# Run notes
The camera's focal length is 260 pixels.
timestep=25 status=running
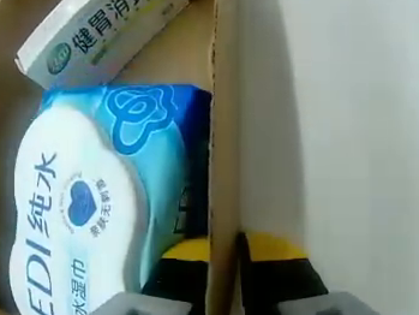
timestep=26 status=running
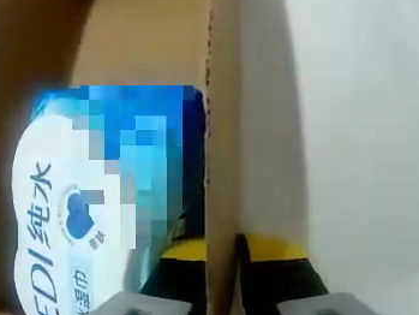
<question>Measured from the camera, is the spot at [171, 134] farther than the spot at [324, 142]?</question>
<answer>No.</answer>
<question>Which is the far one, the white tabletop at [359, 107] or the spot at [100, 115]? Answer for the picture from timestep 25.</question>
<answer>white tabletop at [359, 107]</answer>
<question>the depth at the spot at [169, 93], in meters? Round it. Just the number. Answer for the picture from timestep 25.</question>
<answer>0.10</answer>
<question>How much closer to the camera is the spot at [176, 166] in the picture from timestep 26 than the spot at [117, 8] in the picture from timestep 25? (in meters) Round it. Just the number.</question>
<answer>0.03</answer>
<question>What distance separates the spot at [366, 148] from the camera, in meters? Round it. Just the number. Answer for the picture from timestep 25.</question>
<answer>0.12</answer>
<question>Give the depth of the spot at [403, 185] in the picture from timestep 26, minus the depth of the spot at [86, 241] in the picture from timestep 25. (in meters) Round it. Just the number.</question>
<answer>0.03</answer>
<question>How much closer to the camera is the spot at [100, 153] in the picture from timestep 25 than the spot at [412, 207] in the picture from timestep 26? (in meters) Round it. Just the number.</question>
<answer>0.02</answer>
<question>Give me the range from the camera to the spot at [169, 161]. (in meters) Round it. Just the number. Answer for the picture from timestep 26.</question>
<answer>0.09</answer>
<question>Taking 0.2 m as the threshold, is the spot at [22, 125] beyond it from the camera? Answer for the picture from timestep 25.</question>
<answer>No.</answer>
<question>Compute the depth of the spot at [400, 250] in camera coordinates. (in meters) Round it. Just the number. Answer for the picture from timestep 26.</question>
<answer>0.10</answer>
